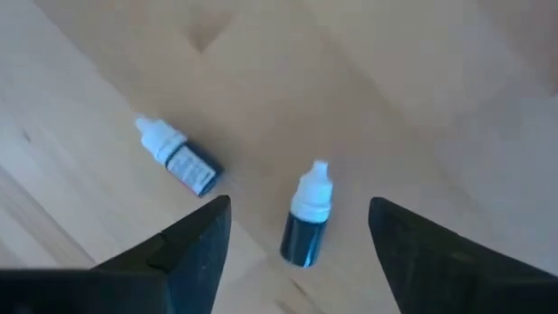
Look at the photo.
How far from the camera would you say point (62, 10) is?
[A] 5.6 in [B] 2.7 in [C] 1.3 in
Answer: [A]
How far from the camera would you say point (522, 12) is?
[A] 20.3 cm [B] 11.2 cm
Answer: [B]
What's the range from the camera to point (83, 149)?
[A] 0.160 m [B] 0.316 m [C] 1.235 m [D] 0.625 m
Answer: [A]
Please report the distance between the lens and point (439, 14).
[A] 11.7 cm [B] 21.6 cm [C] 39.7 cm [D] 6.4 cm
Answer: [A]
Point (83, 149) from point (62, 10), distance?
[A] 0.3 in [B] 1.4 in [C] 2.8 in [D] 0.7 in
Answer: [C]
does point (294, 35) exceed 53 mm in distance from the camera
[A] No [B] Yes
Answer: [B]
